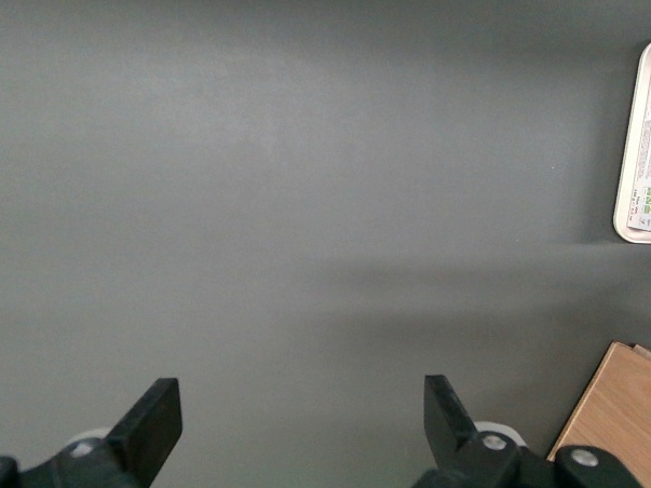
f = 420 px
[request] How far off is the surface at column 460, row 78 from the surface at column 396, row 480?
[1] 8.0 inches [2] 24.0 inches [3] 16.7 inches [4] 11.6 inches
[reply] 2
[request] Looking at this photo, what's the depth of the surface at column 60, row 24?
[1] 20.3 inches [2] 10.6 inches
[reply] 1
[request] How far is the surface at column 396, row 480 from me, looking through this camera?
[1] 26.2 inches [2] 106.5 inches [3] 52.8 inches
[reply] 1
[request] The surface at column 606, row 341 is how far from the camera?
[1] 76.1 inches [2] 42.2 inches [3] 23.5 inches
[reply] 3
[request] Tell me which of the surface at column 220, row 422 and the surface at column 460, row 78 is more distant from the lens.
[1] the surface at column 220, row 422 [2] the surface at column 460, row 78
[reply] 1
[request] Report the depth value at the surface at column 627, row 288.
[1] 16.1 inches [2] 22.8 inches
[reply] 2
